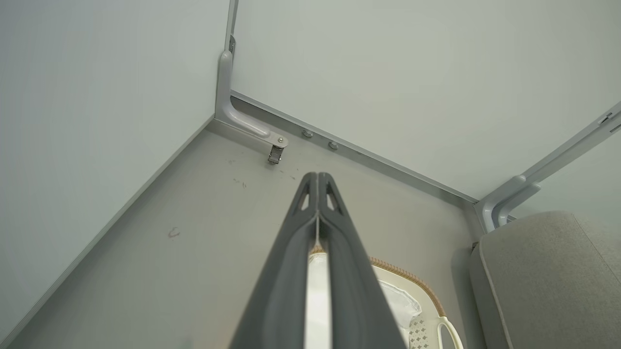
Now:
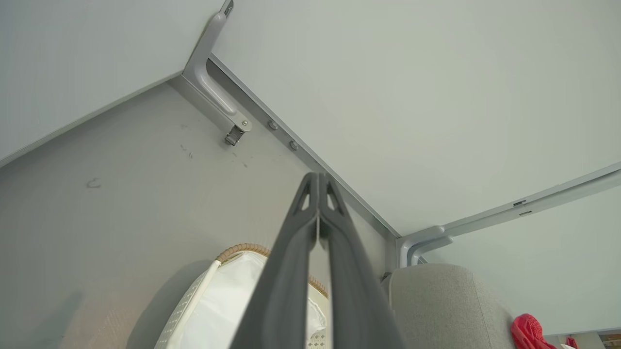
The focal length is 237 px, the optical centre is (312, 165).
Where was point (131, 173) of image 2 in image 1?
[200, 215]
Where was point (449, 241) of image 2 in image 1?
[536, 189]
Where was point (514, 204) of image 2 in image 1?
[600, 123]
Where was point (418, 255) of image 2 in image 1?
[505, 214]
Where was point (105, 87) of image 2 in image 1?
[157, 150]
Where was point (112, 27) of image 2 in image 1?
[145, 98]
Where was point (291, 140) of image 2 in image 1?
[329, 142]
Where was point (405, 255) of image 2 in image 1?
[490, 218]
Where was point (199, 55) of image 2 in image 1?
[222, 96]
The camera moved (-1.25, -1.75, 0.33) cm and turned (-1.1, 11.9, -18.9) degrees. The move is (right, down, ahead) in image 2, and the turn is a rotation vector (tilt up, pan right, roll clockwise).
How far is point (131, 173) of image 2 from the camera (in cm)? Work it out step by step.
In image 1: (200, 215)
Lens distortion: small
Corrected for the turn = (200, 215) rotated by (1.1, -11.9, 18.9) degrees = (122, 164)
Parallax in x = 122 - 131 = -9 px, too small to triangulate
Estimated depth ≈ 44.8 cm
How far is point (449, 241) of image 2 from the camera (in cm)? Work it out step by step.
In image 1: (536, 189)
Lens distortion: too large to triangulate
Estimated depth ≈ 87.4 cm
